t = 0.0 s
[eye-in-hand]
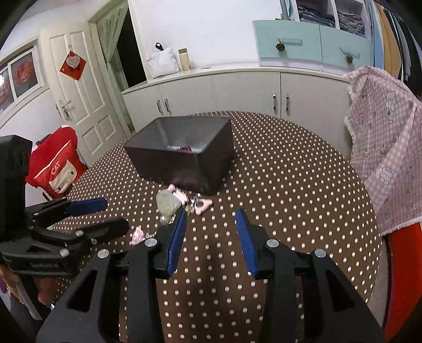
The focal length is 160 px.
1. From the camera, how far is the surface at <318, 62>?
About 58.3 cm
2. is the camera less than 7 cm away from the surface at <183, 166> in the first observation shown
No
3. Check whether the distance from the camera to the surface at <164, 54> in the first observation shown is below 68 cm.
No
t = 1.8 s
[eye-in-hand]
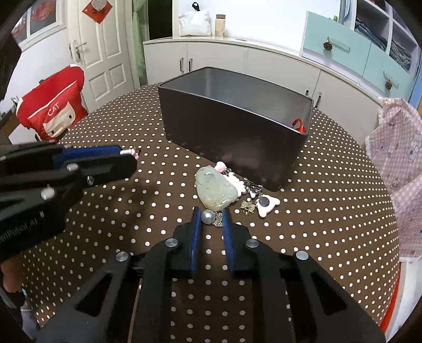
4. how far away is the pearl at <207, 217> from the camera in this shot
About 11.9 cm
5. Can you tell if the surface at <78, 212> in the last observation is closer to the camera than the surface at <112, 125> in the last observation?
Yes
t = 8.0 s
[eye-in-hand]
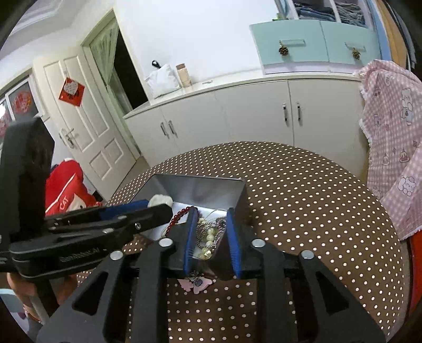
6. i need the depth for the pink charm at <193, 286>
About 14.7 cm
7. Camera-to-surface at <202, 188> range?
About 20.3 cm
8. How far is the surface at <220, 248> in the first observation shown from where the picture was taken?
About 15.1 cm
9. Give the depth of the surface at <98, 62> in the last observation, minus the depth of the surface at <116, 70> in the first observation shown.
-30.4 cm
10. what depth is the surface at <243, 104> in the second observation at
About 19.7 cm
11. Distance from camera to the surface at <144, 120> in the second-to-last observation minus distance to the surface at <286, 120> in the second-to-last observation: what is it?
About 3.6 cm
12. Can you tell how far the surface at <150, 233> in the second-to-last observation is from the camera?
About 11.5 cm
